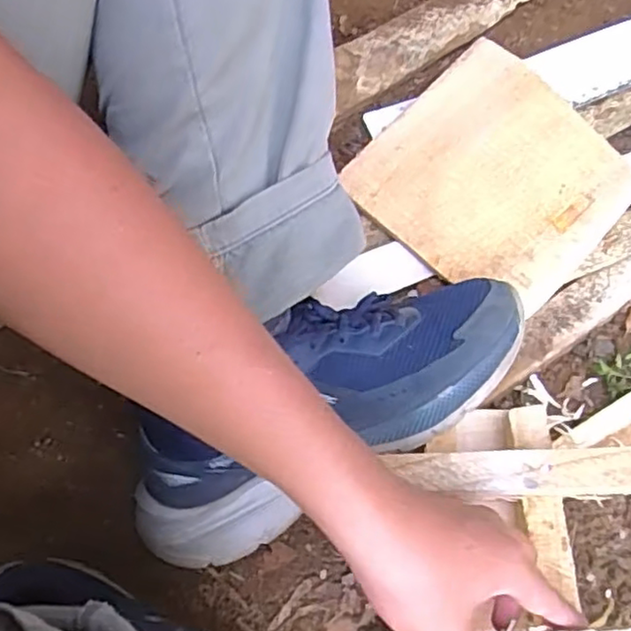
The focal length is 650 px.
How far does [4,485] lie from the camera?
50.1 centimetres

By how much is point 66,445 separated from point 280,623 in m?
0.202

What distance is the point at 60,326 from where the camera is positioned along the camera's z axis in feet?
0.910

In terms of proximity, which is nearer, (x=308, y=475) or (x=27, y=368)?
(x=308, y=475)

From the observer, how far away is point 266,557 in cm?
46.0

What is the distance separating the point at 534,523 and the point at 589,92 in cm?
37.9

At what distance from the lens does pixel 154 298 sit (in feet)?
0.895

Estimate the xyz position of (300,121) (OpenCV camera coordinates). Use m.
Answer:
(-0.009, -0.117, 0.391)

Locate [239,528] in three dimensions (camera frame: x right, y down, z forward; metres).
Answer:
(-0.046, 0.134, 0.424)

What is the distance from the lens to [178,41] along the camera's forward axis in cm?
33.5

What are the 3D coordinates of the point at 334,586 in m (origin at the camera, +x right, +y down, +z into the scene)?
(0.014, 0.182, 0.448)

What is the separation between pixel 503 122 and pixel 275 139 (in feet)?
0.807

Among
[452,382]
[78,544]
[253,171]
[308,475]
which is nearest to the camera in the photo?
[308,475]

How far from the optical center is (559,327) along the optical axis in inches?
20.29

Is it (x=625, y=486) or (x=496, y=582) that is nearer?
(x=496, y=582)

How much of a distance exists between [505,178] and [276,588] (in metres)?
0.357

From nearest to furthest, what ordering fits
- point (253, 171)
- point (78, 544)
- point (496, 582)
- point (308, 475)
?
point (308, 475) → point (496, 582) → point (253, 171) → point (78, 544)

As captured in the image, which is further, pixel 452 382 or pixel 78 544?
pixel 78 544

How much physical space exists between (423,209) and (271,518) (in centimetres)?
26.2

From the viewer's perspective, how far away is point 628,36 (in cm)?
56.4

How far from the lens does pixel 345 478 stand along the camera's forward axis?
30.3cm

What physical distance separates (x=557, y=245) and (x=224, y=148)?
29.3cm

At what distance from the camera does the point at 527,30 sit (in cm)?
57.7
